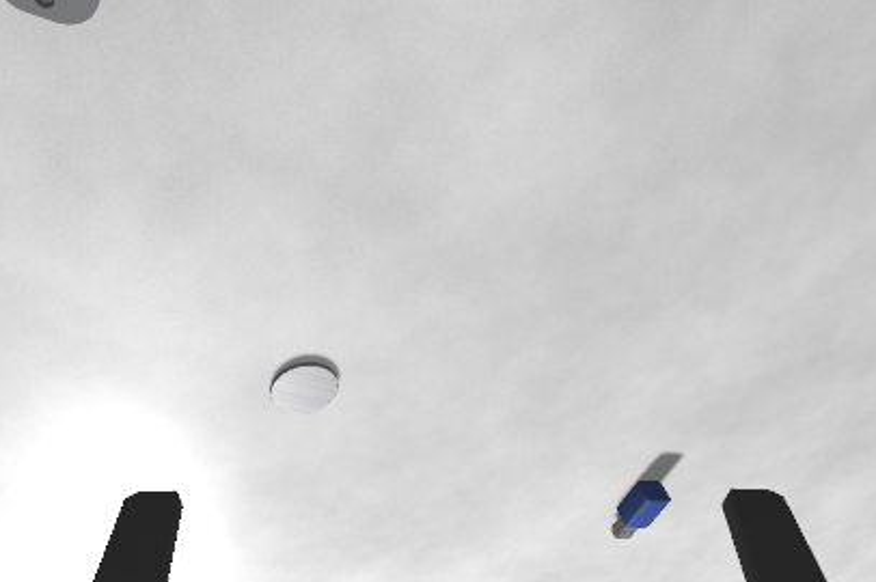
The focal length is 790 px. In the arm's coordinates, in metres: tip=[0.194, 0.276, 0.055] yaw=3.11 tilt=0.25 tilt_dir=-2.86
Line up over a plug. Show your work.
Plug: pixel (639, 507)
Where the gripper would land: (319, 131)
Offset right in the image ≈ 0.132 m
Offset up in the image ≈ -0.195 m
Image right, in the arm's axes = (cos(yaw), sin(yaw)) = (cos(3.11), sin(3.11)) = (-1.000, 0.032)
Image up, in the arm's axes = (-sin(yaw), cos(yaw)) = (-0.032, -1.000)
Move = offset right * image right + offset up * image up = 0.132 * (-1.000, 0.032) + (-0.195) * (-0.032, -1.000) = (-0.126, 0.199) m
Goal = tip + move = (0.194, 0.276) + (-0.126, 0.199) = (0.068, 0.475) m
Distance to move = sqrt((-0.126)^2 + 0.199^2) = 0.236 m
Lined up to begin with (within 0.02 m)? 0.236 >= 0.02, so no
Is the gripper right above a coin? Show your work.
Coin: pixel (303, 386)
Where the gripper would land: (319, 131)
Offset right in the image ≈ -0.011 m
Offset up in the image ≈ -0.090 m
Image right, in the arm's axes = (cos(yaw), sin(yaw)) = (cos(3.11), sin(3.11)) = (-1.000, 0.032)
Image up, in the arm's axes = (-sin(yaw), cos(yaw)) = (-0.032, -1.000)
Move = offset right * image right + offset up * image up = -0.011 * (-1.000, 0.032) + (-0.090) * (-0.032, -1.000) = (0.014, 0.090) m
Goal = tip + move = (0.194, 0.276) + (0.014, 0.090) = (0.208, 0.366) m
Distance to move = sqrt(0.014^2 + 0.090^2) = 0.091 m
Lined up (within 0.02 m)? 0.091 >= 0.02, so no
